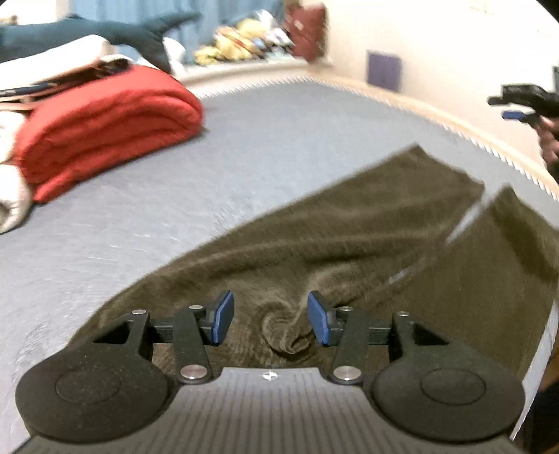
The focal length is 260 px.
1. Which is the more faraway one, the spot at <140, 146> or the spot at <423, 74>?
1: the spot at <423, 74> 2: the spot at <140, 146>
1
2. I need to know which of the spot at <77, 241> and the spot at <420, 62> is farther from the camera.
1: the spot at <420, 62> 2: the spot at <77, 241>
1
3. Say whether the spot at <265, 113> is located less than 14 inches from the camera that shot this.
1: Yes 2: No
2
4. Let me know the depth of the spot at <71, 218>.
1: 8.7 inches 2: 18.2 inches 3: 4.2 inches 4: 2.0 inches
2
5. Distance of the spot at <199, 72> from the lens?
1: 20.5 inches 2: 40.5 inches
2
6. What's the 3D distance the spot at <140, 146> to the spot at <199, 72>?
1: 26.1 inches 2: 15.4 inches
1
